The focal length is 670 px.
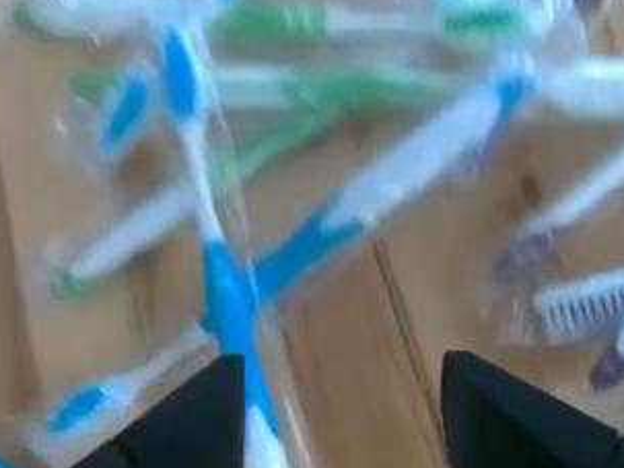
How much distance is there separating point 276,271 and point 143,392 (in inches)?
2.40

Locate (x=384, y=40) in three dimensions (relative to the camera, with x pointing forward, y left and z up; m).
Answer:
(0.203, -0.021, 0.058)

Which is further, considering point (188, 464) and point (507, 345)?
point (507, 345)

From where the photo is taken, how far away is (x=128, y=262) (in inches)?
8.71

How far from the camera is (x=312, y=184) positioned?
206 mm

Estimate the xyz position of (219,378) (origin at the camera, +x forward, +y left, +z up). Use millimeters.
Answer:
(92, 13, -20)

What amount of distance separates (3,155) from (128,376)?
0.309ft

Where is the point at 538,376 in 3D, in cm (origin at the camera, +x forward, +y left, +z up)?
(18.9, -6.4, -4.0)

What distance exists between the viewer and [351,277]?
207mm

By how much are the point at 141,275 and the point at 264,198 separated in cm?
5.0

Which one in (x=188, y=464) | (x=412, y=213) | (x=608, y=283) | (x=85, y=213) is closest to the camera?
(x=188, y=464)

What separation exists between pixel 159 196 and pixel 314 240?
53mm

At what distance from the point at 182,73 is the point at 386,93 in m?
0.059

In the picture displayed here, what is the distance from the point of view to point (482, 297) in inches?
7.75

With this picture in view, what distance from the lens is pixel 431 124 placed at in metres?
0.190

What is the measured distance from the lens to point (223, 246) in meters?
0.205

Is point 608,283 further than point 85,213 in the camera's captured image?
No

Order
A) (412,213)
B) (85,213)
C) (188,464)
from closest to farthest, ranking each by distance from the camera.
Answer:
(188,464)
(412,213)
(85,213)

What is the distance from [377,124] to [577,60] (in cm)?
6.0

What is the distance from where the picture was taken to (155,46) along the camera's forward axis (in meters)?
0.220

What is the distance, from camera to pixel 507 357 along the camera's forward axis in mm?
193

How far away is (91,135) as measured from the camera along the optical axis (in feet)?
0.749

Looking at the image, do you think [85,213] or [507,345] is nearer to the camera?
[507,345]
